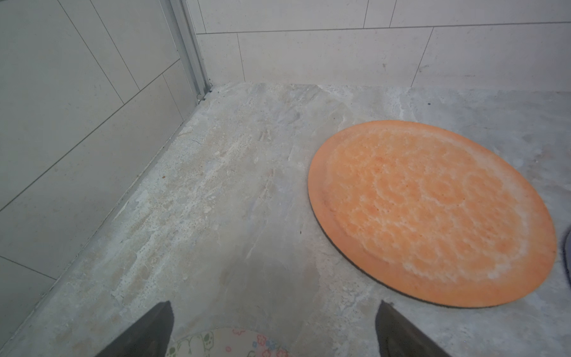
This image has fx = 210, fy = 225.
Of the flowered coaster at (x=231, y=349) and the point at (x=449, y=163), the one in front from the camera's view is the flowered coaster at (x=231, y=349).
